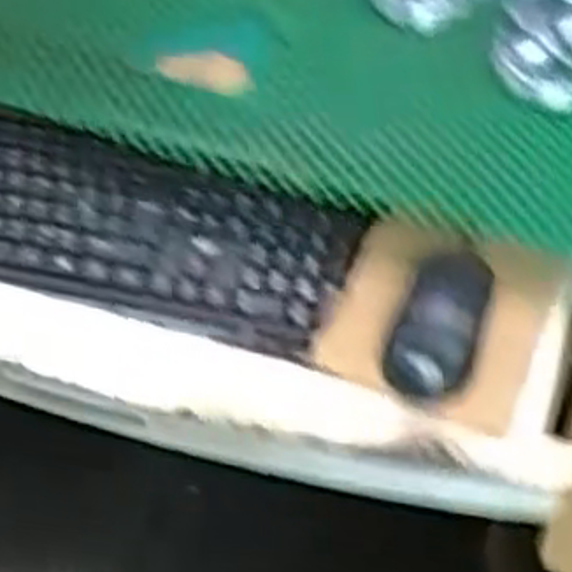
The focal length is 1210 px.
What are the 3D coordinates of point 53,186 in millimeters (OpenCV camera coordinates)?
(-165, -71, 858)

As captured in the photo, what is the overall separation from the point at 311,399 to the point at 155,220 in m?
0.179

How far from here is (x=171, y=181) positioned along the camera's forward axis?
0.852 metres

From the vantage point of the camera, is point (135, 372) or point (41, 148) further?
point (41, 148)

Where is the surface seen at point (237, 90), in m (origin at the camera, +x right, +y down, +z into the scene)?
(-0.033, -0.135, 0.832)

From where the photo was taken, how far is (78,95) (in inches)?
33.29

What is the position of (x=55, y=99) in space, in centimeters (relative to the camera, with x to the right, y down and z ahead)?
(-16.1, -13.1, 84.2)

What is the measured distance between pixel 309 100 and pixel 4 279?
24.4 centimetres

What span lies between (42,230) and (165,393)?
159 millimetres

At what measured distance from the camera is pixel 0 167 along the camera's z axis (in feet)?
2.843

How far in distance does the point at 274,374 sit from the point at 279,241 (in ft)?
0.348

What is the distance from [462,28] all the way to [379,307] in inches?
8.74

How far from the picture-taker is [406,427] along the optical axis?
0.766 meters

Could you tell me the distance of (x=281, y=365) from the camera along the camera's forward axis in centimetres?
78.9

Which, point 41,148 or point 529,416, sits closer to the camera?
point 529,416

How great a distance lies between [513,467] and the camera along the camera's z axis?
0.751 metres

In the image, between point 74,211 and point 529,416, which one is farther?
point 74,211

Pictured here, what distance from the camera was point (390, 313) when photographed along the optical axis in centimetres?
80.1

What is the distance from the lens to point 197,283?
0.834 metres

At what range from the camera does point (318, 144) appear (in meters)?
0.841

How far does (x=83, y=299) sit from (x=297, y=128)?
188mm
